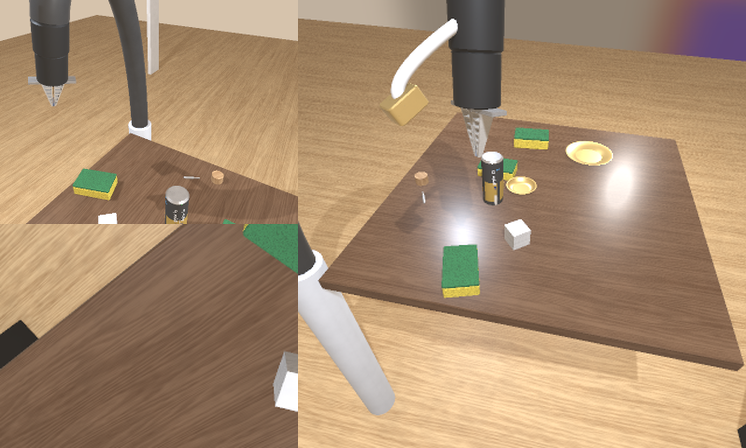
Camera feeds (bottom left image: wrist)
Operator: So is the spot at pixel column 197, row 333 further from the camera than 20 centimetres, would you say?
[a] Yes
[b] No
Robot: a
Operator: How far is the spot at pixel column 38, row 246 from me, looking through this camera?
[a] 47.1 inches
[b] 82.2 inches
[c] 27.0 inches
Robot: a
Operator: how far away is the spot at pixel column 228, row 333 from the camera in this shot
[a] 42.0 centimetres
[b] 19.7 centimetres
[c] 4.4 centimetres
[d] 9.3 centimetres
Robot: a
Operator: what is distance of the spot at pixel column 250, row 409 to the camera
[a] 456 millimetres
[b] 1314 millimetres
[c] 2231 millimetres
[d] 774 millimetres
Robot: a
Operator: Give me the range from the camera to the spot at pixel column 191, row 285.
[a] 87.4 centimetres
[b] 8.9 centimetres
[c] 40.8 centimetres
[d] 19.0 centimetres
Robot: c
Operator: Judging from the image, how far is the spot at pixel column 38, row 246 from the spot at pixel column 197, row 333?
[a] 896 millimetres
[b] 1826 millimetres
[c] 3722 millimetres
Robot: a
